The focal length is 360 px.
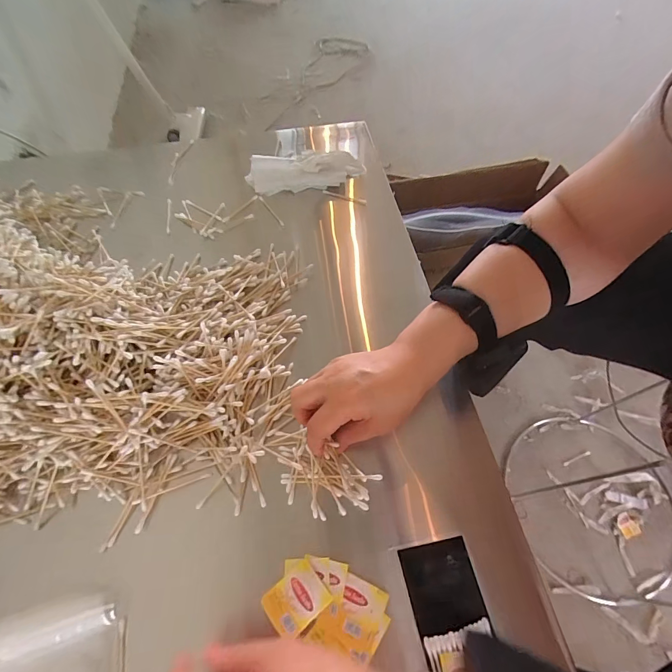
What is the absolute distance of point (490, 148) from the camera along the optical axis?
1393mm

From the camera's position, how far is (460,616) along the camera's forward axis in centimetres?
29.9

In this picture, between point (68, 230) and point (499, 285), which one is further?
point (68, 230)

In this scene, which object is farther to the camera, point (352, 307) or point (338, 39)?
point (338, 39)

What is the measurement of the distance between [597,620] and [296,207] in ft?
2.928

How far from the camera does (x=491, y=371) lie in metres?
0.352

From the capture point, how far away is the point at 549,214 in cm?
33.5

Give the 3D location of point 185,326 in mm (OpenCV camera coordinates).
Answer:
(-165, -10, 392)

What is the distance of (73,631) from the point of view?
28.5 centimetres

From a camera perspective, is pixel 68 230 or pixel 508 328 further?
pixel 68 230

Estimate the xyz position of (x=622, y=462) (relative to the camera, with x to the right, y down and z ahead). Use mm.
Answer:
(632, 280, 788)

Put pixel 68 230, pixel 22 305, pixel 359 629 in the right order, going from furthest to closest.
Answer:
pixel 68 230, pixel 22 305, pixel 359 629

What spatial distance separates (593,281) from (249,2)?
6.656ft

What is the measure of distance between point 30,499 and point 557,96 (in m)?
1.791

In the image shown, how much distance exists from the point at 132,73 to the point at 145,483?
52.22 inches

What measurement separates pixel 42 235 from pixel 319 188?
0.407 meters

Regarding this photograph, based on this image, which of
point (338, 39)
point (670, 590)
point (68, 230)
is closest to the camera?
point (68, 230)

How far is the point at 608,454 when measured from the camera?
0.795 m

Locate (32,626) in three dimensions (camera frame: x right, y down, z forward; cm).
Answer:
(-23.8, 22.8, 28.0)

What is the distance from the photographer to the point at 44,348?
0.341 metres

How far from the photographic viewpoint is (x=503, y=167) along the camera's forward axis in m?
0.689

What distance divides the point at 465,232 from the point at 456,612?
52.8 cm

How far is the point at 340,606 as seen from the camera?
0.301 m
